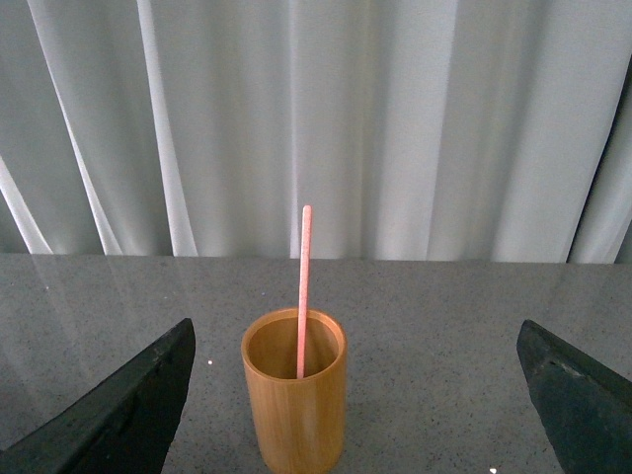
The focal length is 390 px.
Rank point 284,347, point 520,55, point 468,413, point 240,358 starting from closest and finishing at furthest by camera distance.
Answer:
point 284,347
point 468,413
point 240,358
point 520,55

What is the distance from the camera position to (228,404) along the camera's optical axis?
41.6 cm

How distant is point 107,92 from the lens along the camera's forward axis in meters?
0.543

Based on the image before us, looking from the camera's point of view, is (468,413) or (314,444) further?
(468,413)

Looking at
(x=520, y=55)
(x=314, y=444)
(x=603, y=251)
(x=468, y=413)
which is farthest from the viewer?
(x=603, y=251)

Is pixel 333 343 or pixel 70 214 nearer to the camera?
pixel 333 343

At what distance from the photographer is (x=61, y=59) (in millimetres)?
494

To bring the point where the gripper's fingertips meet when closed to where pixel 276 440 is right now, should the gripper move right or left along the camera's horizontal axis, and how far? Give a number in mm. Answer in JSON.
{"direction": "left", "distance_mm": 40}

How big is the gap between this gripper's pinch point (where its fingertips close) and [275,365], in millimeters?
268

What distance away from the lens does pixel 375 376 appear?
445mm

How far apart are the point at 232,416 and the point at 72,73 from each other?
1.551 ft

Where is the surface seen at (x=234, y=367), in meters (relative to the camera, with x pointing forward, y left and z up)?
(0.462, 0.096, -0.148)

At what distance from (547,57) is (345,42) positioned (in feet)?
0.863

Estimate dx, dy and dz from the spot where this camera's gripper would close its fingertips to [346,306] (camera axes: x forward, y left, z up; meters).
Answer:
(0.458, -0.034, -0.069)

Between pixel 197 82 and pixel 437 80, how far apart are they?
0.317 metres

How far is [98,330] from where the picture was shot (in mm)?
525

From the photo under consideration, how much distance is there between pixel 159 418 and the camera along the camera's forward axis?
8.2cm

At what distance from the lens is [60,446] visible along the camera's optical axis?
0.195 feet

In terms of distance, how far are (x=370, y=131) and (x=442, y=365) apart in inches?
13.23

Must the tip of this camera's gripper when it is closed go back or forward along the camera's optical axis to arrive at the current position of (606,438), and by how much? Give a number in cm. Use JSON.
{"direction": "back", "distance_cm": 2.8}

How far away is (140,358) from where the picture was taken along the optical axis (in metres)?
0.081

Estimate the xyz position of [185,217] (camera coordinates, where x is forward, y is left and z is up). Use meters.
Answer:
(0.636, 0.212, 0.039)

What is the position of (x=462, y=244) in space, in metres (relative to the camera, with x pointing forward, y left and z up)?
(0.654, -0.244, -0.004)

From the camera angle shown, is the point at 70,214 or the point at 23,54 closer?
the point at 23,54

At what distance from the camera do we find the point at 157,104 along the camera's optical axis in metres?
0.525

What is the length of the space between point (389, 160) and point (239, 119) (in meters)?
0.229

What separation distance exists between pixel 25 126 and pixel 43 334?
0.308 metres
